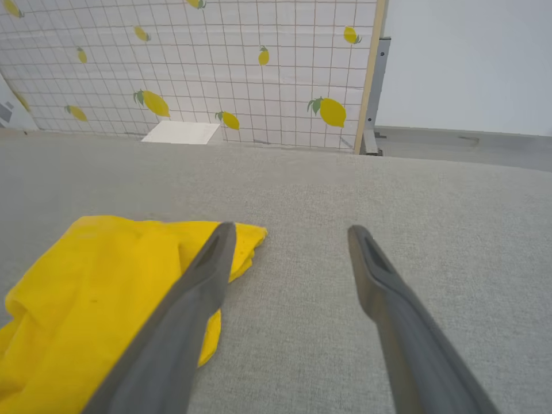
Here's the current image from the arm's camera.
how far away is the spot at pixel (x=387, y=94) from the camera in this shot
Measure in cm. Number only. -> 95.2
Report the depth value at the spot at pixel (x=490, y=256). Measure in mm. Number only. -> 271
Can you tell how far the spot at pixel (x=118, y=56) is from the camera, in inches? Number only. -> 33.6
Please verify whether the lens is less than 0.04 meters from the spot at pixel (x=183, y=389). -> no
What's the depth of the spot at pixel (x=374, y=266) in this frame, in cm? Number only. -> 8.6
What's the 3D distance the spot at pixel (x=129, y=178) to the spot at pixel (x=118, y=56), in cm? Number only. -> 69.1
